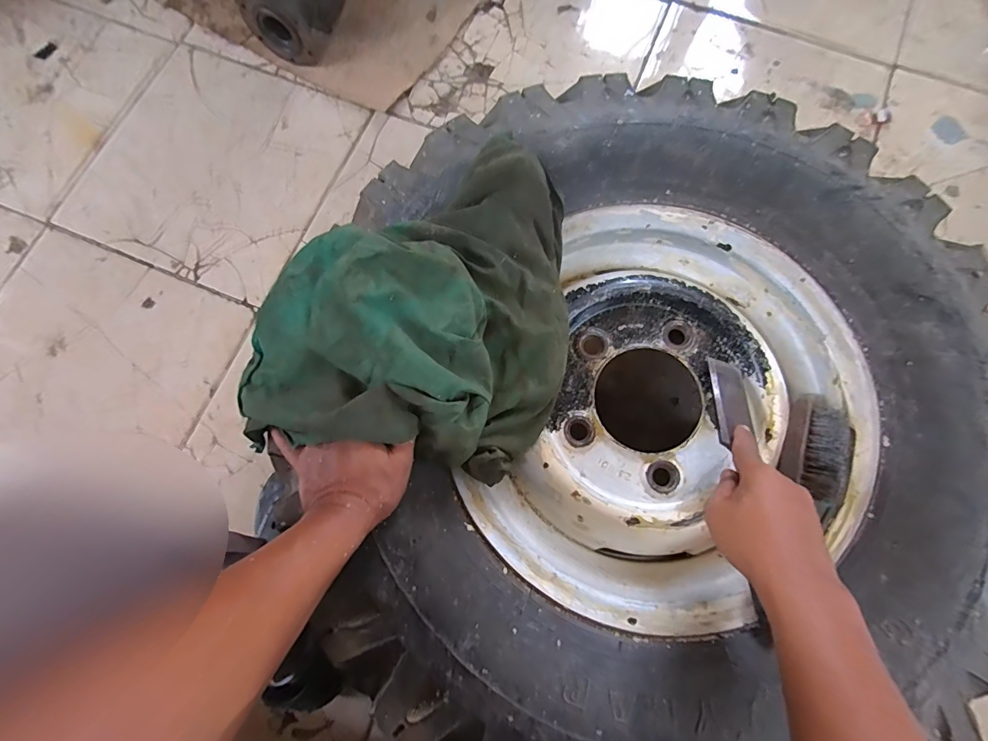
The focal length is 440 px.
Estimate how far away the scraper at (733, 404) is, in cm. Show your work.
Opposite edges: (718, 360), (731, 450)
Real span ~ 9.3 cm
Span in the image = sqrt((731 - 718)**2 + (450 - 360)**2) = 91 px
Distance from the camera = focal length * real span / span in the image = 440 * 9.3 / 91 = 45.0 cm
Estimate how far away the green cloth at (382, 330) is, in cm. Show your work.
Opposite edges: (493, 137), (491, 485)
Real span ~ 33.5 cm
Span in the image = sqrt((493 - 491)**2 + (485 - 137)**2) = 348 px
Distance from the camera = focal length * real span / span in the image = 440 * 33.5 / 348 = 42.4 cm
